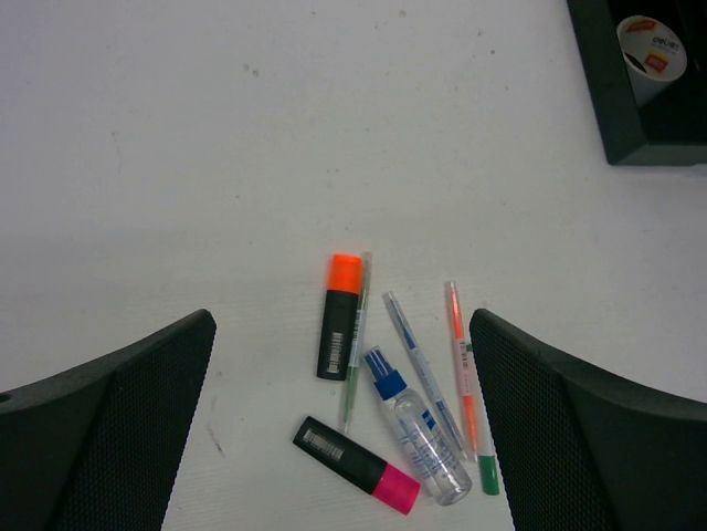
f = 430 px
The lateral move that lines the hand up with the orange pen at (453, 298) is nine centimetres right.
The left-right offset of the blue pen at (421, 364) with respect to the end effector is six centimetres right.
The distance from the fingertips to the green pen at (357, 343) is twenty-one centimetres.
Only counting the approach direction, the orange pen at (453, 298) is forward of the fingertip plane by sixteen centimetres.
